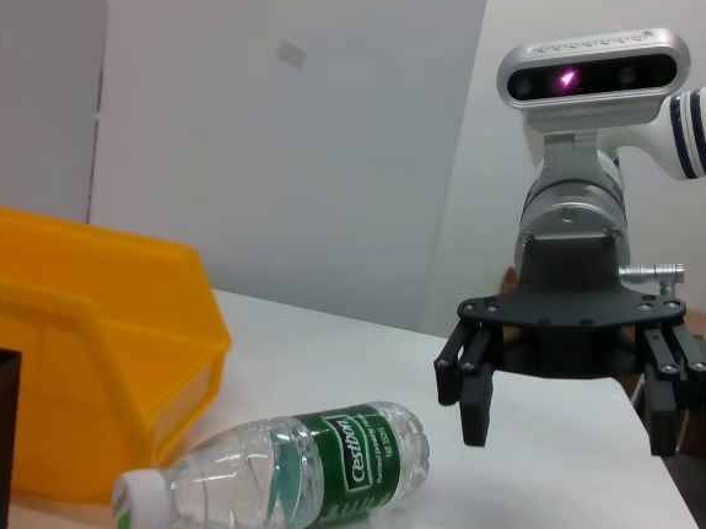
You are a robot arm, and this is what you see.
nearer of the point at x=70, y=190 and the point at x=479, y=377 = The point at x=479, y=377
the point at x=116, y=149-the point at x=565, y=19 closer to camera = The point at x=116, y=149
closest to lens, the point at x=129, y=184 or the point at x=490, y=124 = The point at x=129, y=184
the point at x=249, y=10 depth from viewpoint = 83 cm
